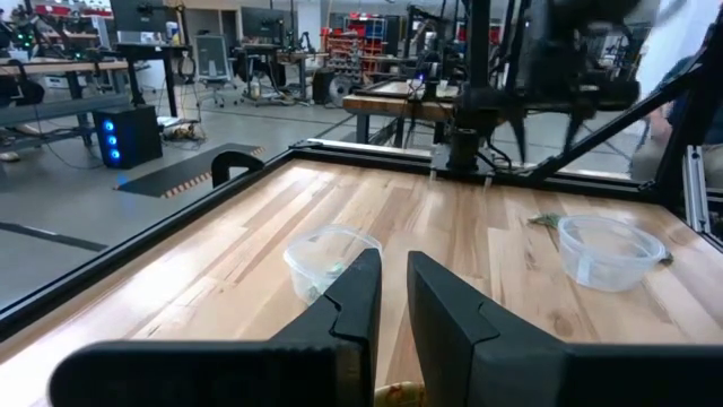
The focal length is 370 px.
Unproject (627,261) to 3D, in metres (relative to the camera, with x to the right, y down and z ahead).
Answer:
(0.281, 0.058, 0.386)

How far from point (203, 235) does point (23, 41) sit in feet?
11.28

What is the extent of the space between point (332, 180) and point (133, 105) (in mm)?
3509

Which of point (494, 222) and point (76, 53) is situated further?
point (76, 53)

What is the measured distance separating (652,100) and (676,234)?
22.8 cm

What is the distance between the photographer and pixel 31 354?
0.30m

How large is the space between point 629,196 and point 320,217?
576 mm

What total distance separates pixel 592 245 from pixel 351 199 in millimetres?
359

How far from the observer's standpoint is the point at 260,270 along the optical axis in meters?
0.43

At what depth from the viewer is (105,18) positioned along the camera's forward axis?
3.41m

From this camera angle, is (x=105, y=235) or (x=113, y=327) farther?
(x=105, y=235)

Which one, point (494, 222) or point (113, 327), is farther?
point (494, 222)

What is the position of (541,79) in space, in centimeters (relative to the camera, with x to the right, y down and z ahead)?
(20.9, -14.9, 42.7)

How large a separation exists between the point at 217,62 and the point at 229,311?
192.22 inches

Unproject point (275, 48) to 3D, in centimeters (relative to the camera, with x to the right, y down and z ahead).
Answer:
(-119.2, -212.1, 486.7)

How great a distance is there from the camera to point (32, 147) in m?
3.67

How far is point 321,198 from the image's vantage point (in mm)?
629

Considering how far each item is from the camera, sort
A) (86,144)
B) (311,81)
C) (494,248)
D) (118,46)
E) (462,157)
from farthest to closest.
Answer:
1. (311,81)
2. (86,144)
3. (118,46)
4. (462,157)
5. (494,248)

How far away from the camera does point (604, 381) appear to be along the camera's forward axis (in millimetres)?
36

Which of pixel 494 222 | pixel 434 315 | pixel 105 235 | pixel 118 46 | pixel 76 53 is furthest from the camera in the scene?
pixel 118 46

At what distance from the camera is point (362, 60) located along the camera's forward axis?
179.58 inches

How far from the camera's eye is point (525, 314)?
1.225ft

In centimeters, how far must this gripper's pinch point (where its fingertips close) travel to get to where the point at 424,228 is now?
43.9

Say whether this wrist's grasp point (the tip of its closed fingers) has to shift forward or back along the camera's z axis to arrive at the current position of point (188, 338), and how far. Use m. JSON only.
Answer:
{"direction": "forward", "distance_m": 0.217}

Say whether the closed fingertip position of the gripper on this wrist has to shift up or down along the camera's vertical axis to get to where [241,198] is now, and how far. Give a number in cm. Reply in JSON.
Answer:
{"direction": "up", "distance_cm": 3.3}

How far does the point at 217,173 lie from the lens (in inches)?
27.92

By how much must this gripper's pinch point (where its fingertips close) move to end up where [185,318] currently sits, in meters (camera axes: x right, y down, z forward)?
(-0.182, 0.088, 0.240)
